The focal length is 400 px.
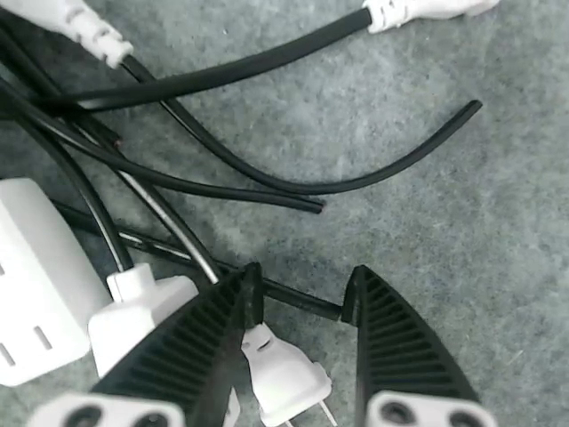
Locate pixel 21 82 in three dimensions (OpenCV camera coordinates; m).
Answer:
(-0.078, -0.037, 0.114)

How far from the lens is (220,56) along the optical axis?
0.122 meters

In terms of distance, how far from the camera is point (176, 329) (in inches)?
3.60

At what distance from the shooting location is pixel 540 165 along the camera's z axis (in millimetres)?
140

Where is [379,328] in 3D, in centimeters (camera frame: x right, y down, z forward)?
(2.1, 2.8, 9.7)

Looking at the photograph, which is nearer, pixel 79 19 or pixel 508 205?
pixel 79 19

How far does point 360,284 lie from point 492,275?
5.8 centimetres

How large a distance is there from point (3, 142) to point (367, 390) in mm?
120

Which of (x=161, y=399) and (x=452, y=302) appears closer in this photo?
(x=161, y=399)

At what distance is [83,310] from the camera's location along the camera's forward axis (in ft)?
0.340

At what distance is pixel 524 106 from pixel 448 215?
0.149ft

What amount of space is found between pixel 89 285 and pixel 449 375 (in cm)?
9.0

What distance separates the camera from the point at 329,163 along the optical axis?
13.0cm

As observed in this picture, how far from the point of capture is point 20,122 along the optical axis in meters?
0.108

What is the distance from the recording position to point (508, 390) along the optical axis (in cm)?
14.8

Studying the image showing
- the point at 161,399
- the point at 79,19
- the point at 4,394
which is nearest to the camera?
the point at 161,399

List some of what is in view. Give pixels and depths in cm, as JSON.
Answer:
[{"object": "loose two-prong plug", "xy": [285, 377], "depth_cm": 11.9}]

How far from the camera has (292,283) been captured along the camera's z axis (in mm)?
133
